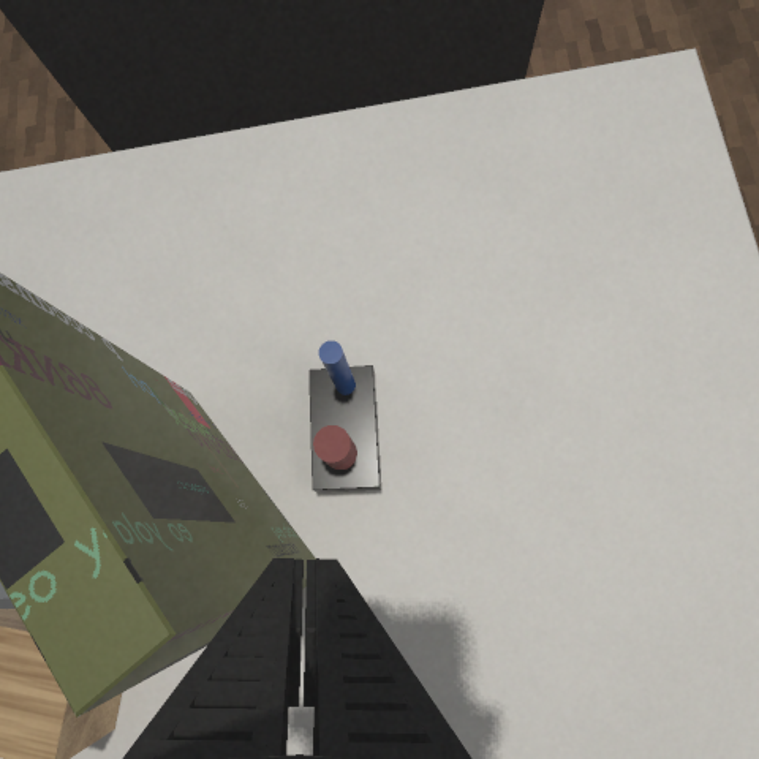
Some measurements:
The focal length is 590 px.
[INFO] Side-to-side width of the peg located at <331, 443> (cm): 1.8 centimetres
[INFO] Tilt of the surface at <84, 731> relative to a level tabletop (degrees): 90 deg
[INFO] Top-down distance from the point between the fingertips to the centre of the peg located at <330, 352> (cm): 9.2 centimetres
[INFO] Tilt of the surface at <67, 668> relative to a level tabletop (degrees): 0 deg
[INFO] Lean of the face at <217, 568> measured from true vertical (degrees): 0 deg
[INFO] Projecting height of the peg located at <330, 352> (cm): 6.3 centimetres
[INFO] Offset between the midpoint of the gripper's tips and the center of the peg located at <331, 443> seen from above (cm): 5.6 centimetres
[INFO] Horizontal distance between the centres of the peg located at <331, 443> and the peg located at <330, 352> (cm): 3.8 centimetres
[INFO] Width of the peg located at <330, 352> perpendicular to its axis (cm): 1.1 centimetres
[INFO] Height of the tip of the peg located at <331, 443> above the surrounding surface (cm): 3.6 centimetres
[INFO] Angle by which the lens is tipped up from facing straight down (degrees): 15 deg
